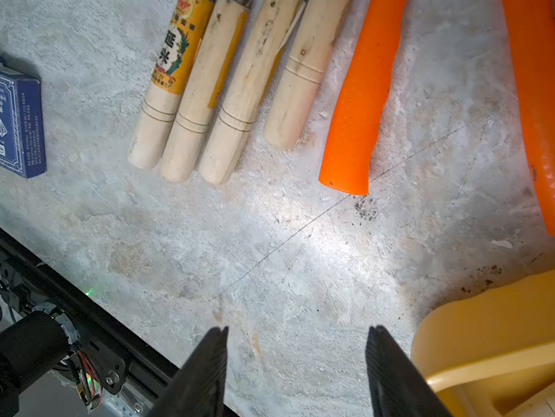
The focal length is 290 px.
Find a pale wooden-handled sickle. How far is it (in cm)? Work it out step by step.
Position in the image: (319, 30)
Opposite edges: (301, 22), (336, 35)
Size in pixels = √((336 - 301)² + (35 - 22)²) = 37 px
Actual size ≈ 2.1 cm
Distance from the camera = focal length · actual size / size in pixels = 290 · 2.1 / 37 = 16.5 cm
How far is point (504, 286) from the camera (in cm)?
18.5
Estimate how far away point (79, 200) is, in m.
0.30
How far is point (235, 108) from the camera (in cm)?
18.8
